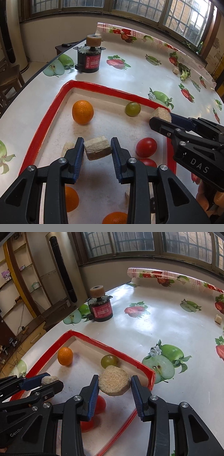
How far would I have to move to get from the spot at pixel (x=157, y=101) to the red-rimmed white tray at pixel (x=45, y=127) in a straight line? About 23.7 centimeters.
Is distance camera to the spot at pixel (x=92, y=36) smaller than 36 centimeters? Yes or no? Yes.
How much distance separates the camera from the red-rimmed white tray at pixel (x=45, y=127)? About 12.5 centimeters.
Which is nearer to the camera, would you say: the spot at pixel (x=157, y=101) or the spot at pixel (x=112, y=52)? The spot at pixel (x=157, y=101).
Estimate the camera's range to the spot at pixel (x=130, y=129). About 17.8 centimeters.
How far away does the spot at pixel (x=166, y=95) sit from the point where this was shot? About 26.7 centimeters.
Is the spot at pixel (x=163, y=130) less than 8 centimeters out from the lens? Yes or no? No.
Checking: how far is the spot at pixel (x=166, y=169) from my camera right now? About 6.8 centimeters.
